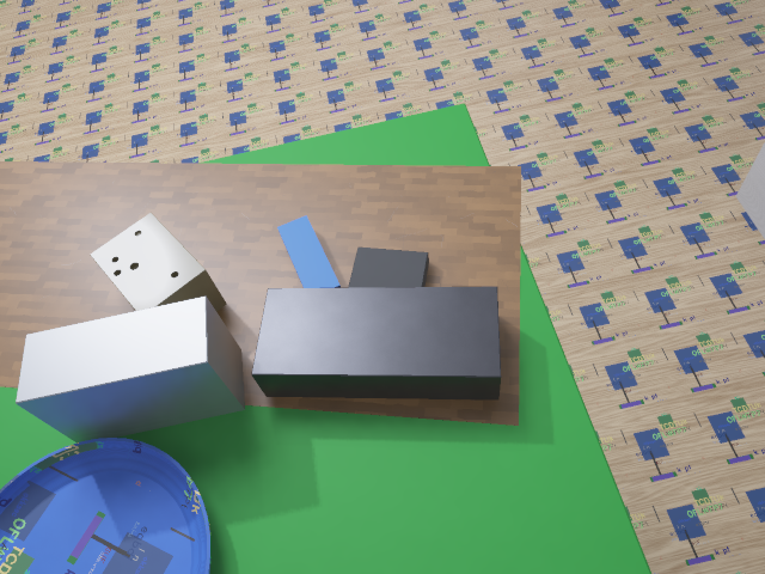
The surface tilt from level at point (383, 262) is 0°.
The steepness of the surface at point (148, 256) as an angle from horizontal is 0°.
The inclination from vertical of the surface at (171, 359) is 90°.
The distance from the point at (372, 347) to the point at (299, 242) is 16.6 cm.
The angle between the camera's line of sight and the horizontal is 57°.
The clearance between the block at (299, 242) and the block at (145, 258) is 7.8 cm.
